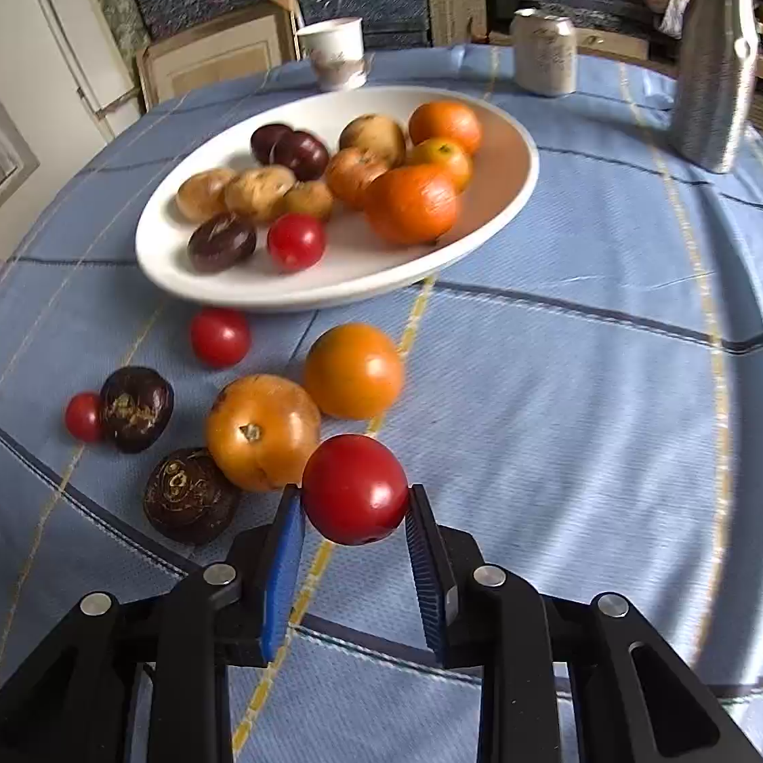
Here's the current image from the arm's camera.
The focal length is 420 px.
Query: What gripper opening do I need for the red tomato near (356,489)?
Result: 3.1 cm.
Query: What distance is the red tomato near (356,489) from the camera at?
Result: 11.2 cm.
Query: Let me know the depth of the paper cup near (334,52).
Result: 33.9 cm.
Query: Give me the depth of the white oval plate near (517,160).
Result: 20.1 cm.
